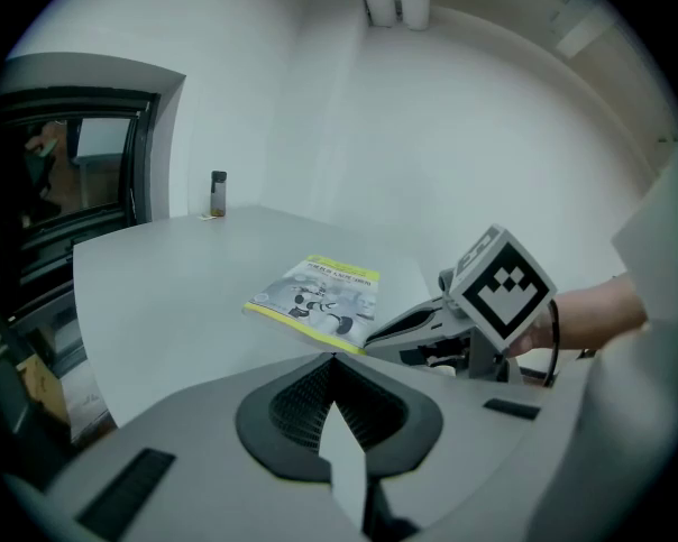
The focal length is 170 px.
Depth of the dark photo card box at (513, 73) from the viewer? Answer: Dark photo card box not found.
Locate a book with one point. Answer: (314, 299)
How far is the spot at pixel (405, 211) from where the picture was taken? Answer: 33.5 inches.
